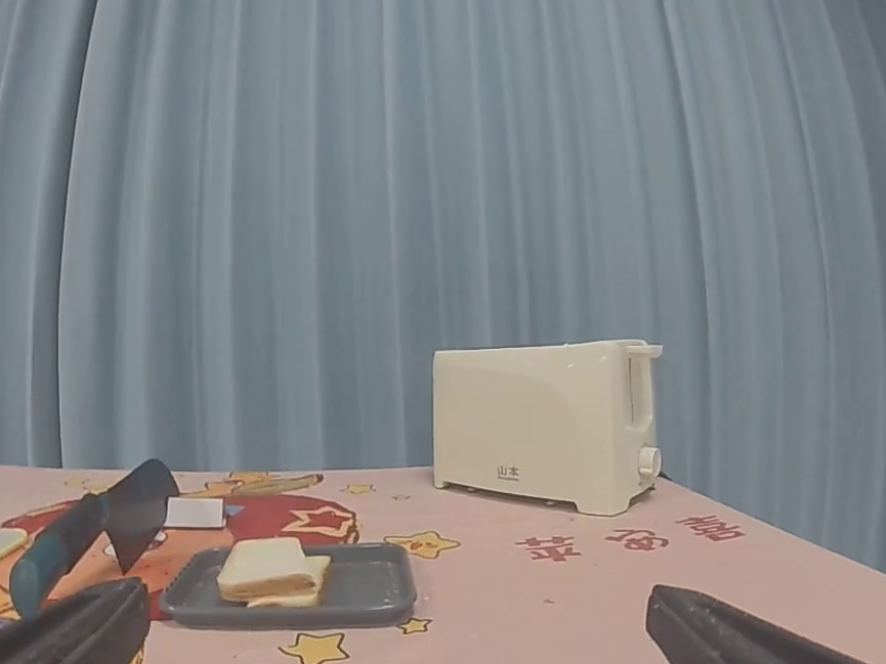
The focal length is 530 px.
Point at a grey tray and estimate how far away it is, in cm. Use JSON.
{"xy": [365, 589], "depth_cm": 32.1}
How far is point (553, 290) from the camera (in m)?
1.19
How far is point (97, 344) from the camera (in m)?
1.17
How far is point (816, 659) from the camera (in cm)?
5.7
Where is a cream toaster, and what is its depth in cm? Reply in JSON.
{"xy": [529, 421], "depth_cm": 50.6}
